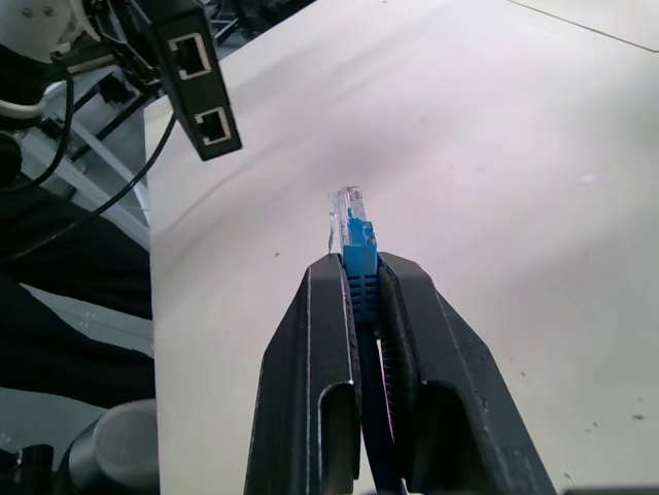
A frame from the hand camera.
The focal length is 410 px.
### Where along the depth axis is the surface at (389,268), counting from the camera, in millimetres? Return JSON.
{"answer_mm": 82}

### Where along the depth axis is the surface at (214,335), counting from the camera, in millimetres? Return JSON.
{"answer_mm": 251}

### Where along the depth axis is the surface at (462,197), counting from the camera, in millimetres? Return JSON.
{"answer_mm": 230}

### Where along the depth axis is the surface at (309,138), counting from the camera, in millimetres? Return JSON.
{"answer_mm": 336}

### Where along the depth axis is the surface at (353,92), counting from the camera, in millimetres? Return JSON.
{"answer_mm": 348}

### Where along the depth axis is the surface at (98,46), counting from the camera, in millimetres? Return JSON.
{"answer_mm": 231}

